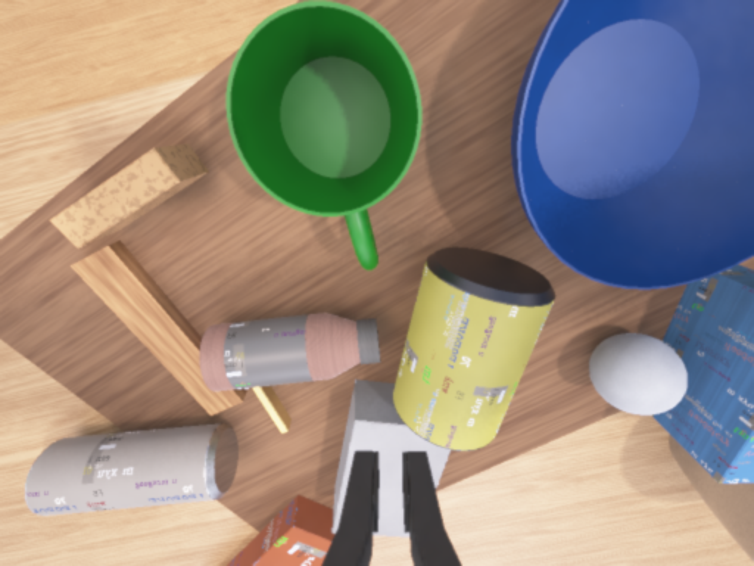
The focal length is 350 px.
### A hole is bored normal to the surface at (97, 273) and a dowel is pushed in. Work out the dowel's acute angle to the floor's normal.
0 deg

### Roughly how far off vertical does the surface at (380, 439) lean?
90 deg

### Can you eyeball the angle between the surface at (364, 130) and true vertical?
90 deg

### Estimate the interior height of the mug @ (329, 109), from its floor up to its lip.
0.07 m

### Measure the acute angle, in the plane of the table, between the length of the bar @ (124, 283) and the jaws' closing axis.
66 deg

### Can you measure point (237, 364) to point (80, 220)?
0.11 m

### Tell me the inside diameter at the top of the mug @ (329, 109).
0.07 m

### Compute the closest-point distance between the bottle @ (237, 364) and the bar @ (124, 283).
0.01 m

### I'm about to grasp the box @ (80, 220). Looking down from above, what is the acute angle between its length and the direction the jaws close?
28 deg

